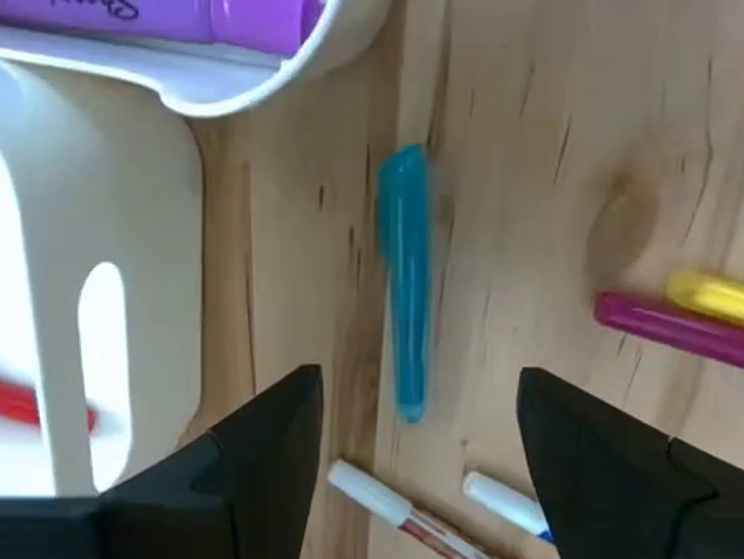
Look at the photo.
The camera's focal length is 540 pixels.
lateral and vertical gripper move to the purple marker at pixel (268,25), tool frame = 37 mm to the left; 74 mm up
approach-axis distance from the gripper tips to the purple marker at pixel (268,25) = 46 mm
